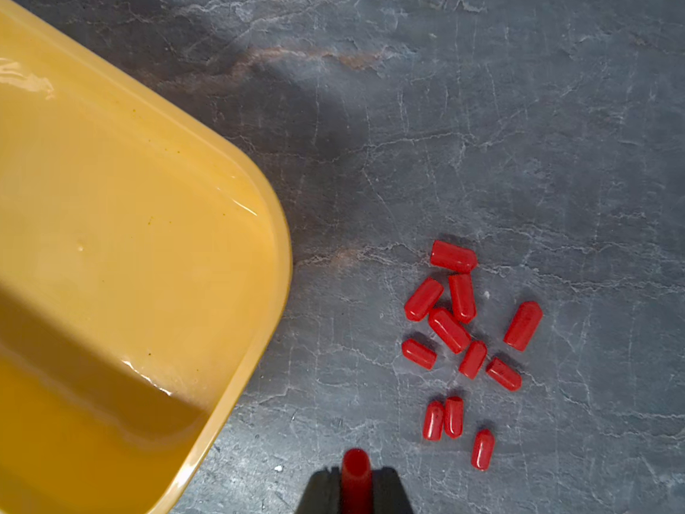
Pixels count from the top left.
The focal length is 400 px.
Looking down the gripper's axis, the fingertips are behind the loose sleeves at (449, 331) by 108 mm.
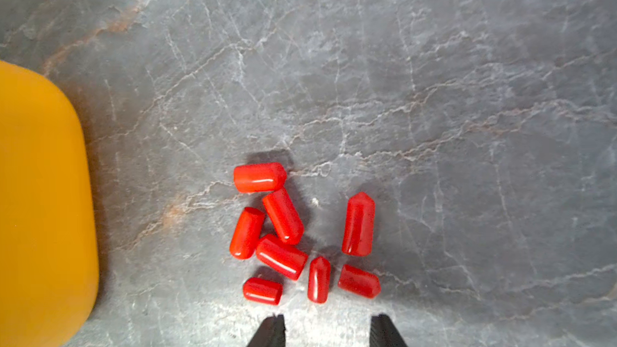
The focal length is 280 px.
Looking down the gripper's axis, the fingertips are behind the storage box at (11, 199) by 34 mm.
